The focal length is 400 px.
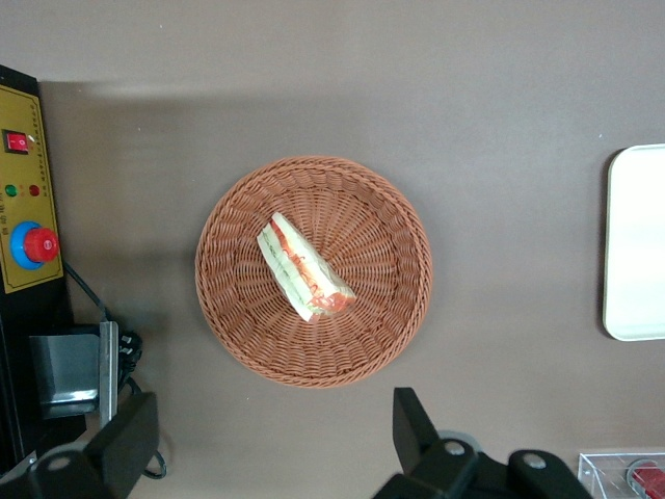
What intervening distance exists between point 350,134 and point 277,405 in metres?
0.394

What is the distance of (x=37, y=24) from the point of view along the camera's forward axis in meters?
0.505

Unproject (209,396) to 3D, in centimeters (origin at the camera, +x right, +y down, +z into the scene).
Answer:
(-18.2, 20.5, 58.1)

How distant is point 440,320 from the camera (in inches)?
22.12

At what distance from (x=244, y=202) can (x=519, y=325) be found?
1.343ft

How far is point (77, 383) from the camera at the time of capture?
1.660ft

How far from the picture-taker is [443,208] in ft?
1.764

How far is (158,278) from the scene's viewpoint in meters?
0.553

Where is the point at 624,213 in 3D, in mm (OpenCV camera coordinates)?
(387, -55, 534)

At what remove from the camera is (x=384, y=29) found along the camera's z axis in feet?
1.651

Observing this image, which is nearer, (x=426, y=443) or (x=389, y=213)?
(x=426, y=443)

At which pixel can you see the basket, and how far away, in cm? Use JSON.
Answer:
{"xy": [312, 272], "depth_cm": 44.0}

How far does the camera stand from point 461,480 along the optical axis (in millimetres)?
92

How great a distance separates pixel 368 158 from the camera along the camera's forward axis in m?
0.528

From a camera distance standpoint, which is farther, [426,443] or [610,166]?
[610,166]

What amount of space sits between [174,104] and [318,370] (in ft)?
1.292

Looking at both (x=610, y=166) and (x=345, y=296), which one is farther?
(x=610, y=166)

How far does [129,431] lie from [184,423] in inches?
20.86
